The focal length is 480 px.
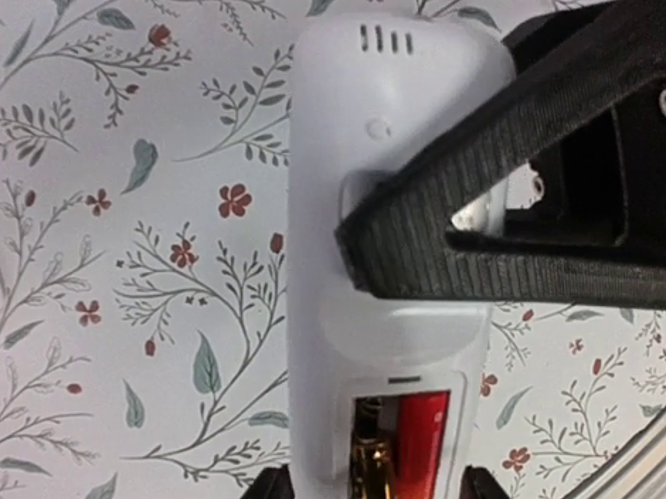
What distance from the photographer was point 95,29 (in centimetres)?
21.1

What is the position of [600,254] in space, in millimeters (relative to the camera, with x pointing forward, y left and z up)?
(81, -50, -1)

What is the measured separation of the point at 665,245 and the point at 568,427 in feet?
0.80

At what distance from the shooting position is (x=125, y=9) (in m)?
0.21

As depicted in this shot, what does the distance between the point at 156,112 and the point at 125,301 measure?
0.09m

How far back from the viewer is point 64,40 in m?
0.21

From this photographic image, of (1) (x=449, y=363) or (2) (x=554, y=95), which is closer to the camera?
(2) (x=554, y=95)

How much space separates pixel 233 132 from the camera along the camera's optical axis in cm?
22.8

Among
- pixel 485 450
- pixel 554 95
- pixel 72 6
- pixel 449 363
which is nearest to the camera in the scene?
pixel 554 95

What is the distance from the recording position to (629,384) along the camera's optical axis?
11.10 inches

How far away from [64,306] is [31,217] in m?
0.05

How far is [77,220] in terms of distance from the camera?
21.7 cm

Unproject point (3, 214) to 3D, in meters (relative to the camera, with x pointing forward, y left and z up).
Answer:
(0.210, 0.170, 0.017)

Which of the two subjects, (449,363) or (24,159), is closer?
(449,363)

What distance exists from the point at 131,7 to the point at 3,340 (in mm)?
184

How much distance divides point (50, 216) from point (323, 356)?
190 mm

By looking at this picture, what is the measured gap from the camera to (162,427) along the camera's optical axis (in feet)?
0.76

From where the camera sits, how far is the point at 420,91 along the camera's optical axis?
0.251 feet

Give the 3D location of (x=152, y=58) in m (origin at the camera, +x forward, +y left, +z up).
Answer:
(0.218, 0.091, 0.094)

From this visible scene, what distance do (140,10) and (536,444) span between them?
33.9 cm

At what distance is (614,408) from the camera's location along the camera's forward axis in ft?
0.92

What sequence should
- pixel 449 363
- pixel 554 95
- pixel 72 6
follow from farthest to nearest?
pixel 72 6 → pixel 449 363 → pixel 554 95

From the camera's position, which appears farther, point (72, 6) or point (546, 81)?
point (72, 6)
